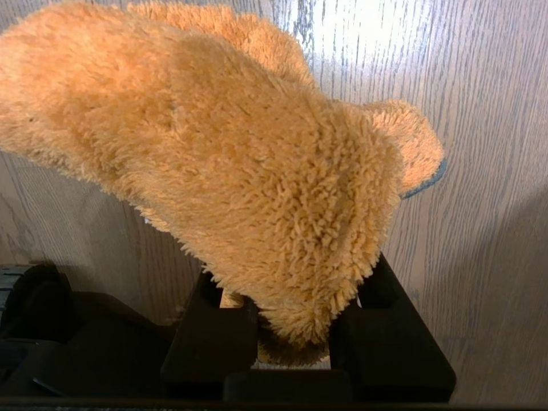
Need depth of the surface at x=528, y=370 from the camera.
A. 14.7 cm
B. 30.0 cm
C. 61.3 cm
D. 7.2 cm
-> C
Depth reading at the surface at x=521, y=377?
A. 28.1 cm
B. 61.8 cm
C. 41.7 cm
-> B
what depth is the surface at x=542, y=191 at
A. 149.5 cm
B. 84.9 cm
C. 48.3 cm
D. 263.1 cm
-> C
